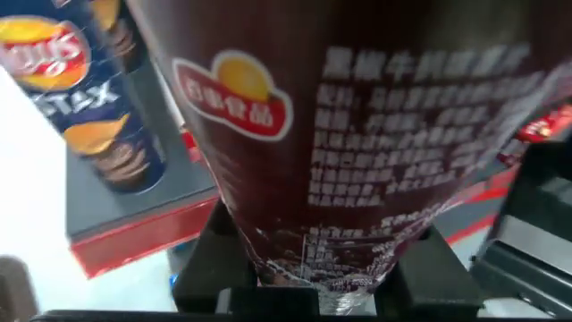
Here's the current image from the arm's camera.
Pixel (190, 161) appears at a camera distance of 30.6 cm.
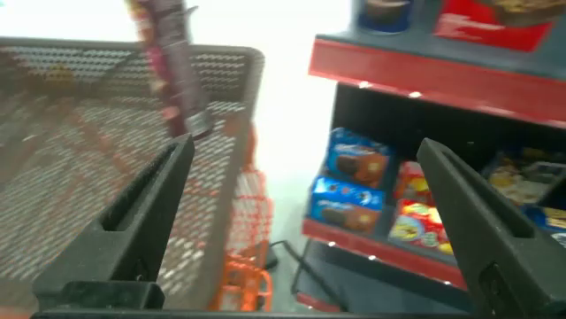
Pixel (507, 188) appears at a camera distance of 60.3 cm.
